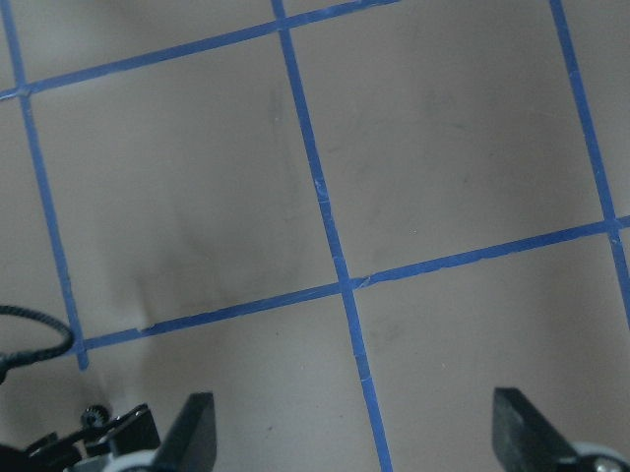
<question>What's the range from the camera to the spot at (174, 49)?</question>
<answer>Approximately 41 cm.</answer>
